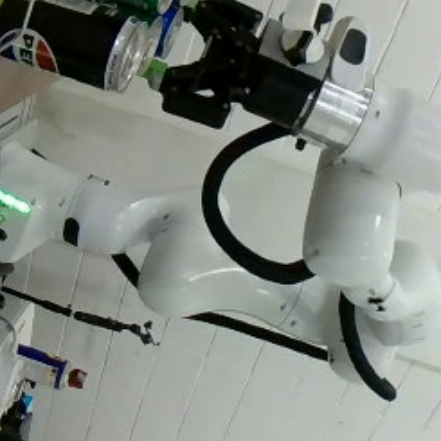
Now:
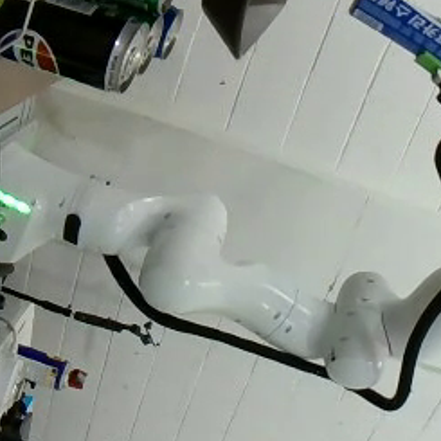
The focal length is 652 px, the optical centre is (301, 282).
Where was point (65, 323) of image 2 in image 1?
[65, 322]
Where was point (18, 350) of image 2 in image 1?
[18, 349]
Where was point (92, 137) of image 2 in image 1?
[92, 137]
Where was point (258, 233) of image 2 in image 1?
[258, 232]
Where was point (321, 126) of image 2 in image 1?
hidden
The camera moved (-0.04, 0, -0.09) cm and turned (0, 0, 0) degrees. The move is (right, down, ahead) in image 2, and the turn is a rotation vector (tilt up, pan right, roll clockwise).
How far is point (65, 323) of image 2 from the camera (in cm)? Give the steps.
Same point in image 1: (65, 322)
Lens distortion: too large to triangulate
Depth ≈ 244.2 cm
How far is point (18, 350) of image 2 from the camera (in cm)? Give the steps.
Same point in image 1: (18, 349)
Lens distortion: too large to triangulate
Depth ≈ 118.8 cm
